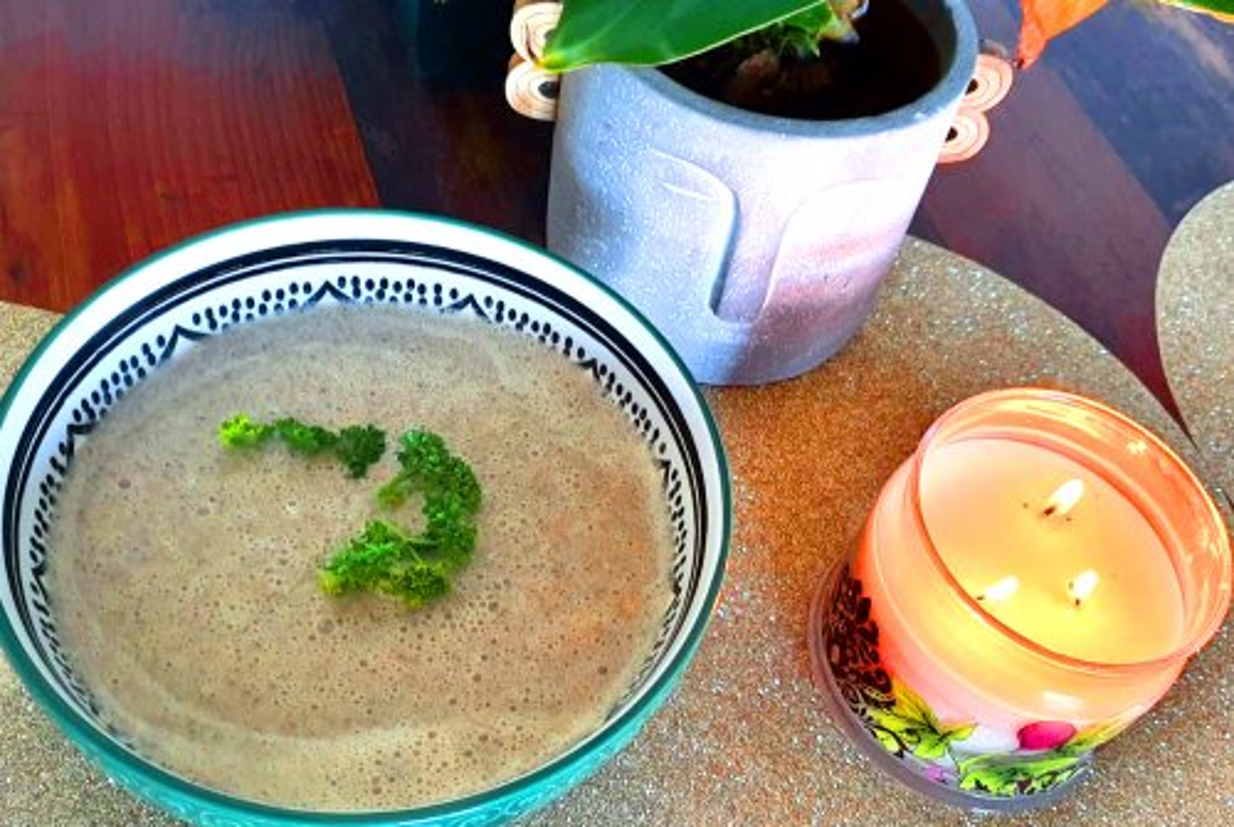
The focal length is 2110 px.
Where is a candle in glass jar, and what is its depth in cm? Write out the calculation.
Location: (1052, 551)
Edge pixels: (931, 460), (1178, 643)
Apparent span = √((1178 - 931)² + (643 - 460)²) = 307 px
Physical span ≈ 7.6 cm
Depth = focal length × physical span / apparent span = 2110 × 7.6 / 307 = 52.2 cm
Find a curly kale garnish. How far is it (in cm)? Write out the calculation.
Location: (386, 539)
Edge pixels: (235, 415), (462, 566)
Apparent span = √((462 - 235)² + (566 - 415)²) = 273 px
Physical span ≈ 6.5 cm
Depth = focal length × physical span / apparent span = 2110 × 6.5 / 273 = 50.2 cm
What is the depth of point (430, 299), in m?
0.540
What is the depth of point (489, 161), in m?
0.642
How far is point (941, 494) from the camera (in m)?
0.525
